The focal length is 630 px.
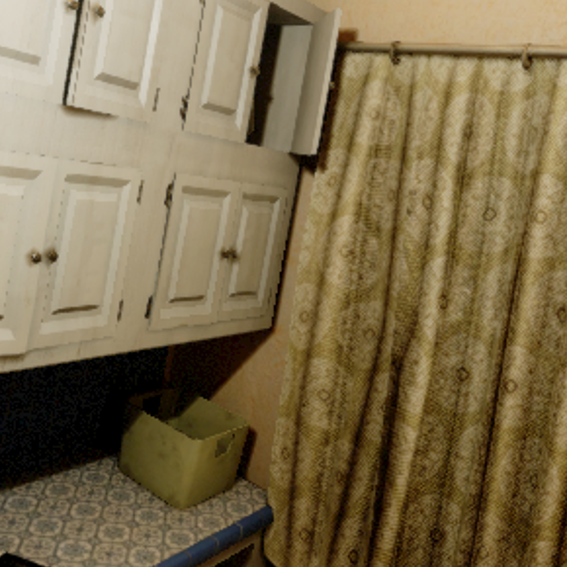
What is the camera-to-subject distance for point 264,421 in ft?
7.66

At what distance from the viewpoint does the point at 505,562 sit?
5.85ft

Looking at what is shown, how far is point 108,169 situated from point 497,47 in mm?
1079

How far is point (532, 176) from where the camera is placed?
1647 mm

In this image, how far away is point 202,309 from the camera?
1917 mm

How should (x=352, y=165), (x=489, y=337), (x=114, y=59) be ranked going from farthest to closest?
(x=352, y=165) > (x=489, y=337) > (x=114, y=59)

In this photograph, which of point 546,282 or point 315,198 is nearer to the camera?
point 546,282

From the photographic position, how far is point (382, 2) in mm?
1961

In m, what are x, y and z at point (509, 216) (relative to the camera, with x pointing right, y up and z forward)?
(0.62, 0.20, 1.73)

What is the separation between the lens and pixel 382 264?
6.47 feet

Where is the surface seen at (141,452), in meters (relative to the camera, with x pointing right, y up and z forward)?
(-0.47, -0.54, 2.17)

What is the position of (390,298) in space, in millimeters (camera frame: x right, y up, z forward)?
(327, -30, 1962)

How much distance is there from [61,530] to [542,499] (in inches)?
50.8

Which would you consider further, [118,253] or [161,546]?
[161,546]

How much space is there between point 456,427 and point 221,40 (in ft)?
4.15

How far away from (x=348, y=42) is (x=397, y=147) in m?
0.37

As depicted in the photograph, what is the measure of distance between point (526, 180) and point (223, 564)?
1.60m

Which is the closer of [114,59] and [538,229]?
[114,59]

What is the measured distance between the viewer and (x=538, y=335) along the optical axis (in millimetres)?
1677

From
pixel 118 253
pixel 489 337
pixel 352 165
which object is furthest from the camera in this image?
pixel 352 165

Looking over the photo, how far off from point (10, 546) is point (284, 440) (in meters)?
0.84

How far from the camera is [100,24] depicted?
1352 millimetres

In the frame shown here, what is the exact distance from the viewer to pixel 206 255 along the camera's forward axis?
185 cm
